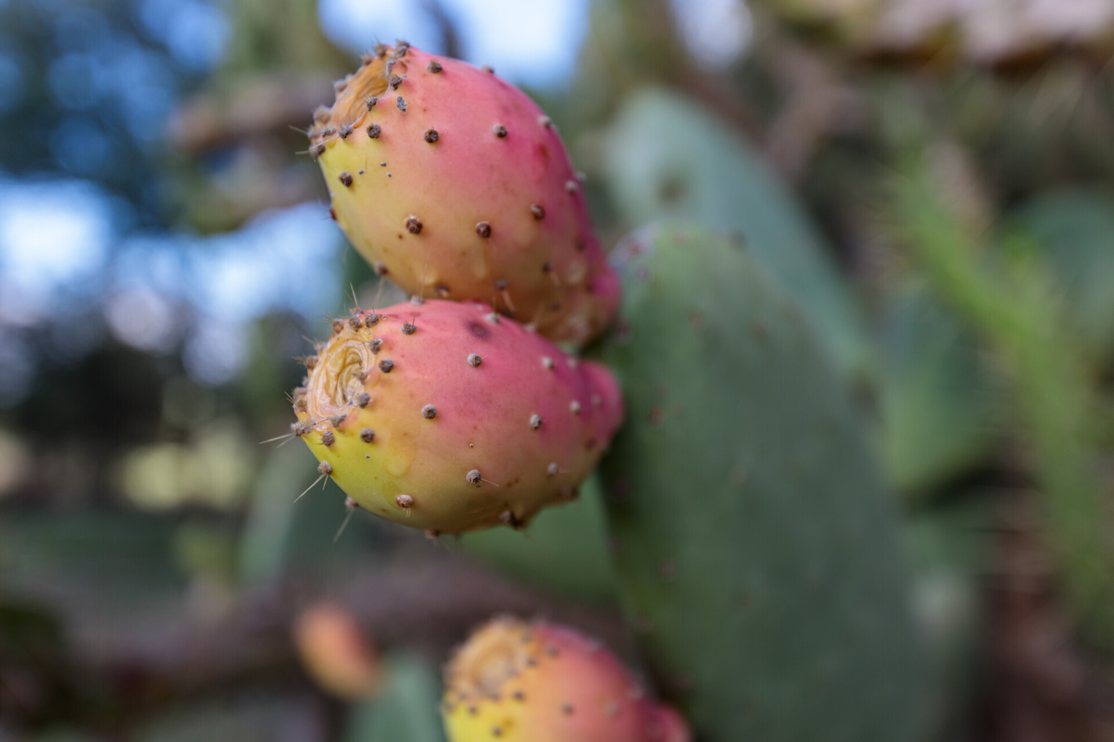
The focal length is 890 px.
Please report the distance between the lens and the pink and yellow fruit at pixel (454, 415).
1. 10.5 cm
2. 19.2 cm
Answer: 2
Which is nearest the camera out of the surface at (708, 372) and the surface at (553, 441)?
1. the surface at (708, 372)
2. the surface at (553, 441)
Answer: 2
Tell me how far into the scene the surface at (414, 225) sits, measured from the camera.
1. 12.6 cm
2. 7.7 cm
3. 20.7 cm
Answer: 3
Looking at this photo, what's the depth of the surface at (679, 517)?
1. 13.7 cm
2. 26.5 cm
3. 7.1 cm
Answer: 2
